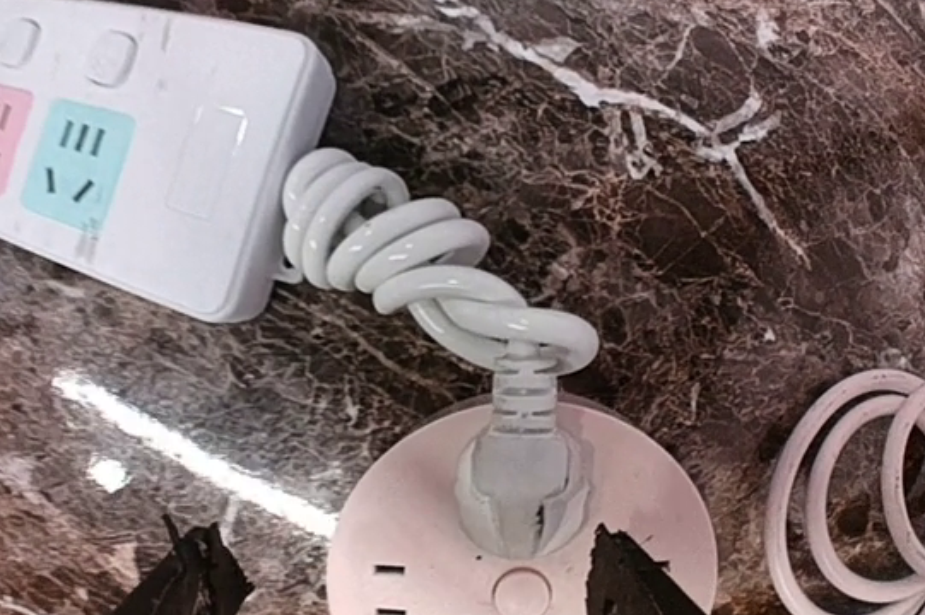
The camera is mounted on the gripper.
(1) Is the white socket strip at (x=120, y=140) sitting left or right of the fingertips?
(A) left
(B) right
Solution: A
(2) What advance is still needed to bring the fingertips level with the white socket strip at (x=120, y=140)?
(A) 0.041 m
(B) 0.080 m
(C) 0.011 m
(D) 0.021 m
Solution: B
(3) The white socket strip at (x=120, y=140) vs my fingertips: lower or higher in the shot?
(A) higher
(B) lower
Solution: A
